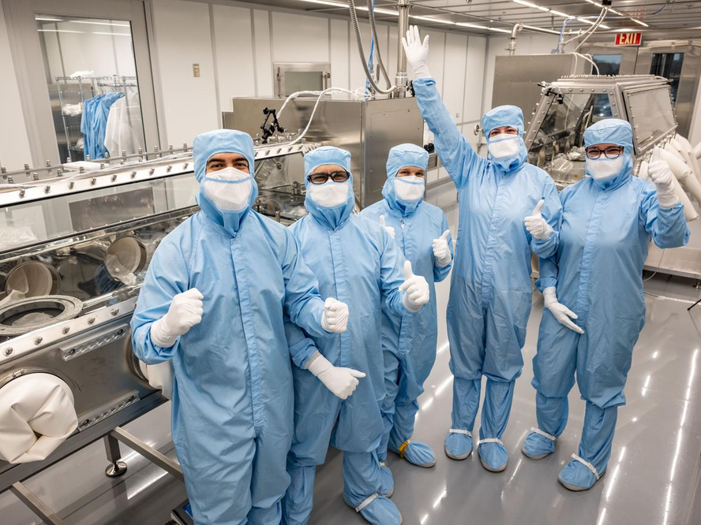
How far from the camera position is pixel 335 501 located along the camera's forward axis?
2.01 metres

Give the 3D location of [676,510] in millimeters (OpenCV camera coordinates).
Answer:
(1265, 966, 1976)

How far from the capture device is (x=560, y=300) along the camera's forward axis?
1.97 m

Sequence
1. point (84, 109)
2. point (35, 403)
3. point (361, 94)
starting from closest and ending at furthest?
point (35, 403) → point (361, 94) → point (84, 109)

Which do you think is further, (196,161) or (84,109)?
(84,109)

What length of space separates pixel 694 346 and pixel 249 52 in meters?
4.15

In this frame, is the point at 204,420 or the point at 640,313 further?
the point at 640,313

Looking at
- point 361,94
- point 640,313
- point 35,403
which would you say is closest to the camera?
point 35,403

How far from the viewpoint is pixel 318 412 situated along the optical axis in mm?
1588

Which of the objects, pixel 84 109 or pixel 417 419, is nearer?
pixel 417 419

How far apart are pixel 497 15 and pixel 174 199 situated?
15.3 feet

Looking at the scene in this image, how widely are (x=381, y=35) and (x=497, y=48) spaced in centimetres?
335

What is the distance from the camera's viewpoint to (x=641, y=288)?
191cm

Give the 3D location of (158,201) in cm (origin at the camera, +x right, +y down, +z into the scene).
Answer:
(-82, -26, 210)

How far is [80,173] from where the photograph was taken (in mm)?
1711

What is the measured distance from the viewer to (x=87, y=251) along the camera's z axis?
1.79 m

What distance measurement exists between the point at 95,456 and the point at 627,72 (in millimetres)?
7378

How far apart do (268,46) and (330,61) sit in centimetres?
99

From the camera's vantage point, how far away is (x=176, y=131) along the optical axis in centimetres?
402

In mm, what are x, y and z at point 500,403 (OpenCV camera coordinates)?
(642, 607, 2160)

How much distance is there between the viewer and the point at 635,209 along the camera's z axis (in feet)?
6.00

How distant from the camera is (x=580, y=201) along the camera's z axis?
1.94 metres

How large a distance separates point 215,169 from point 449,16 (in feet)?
15.9
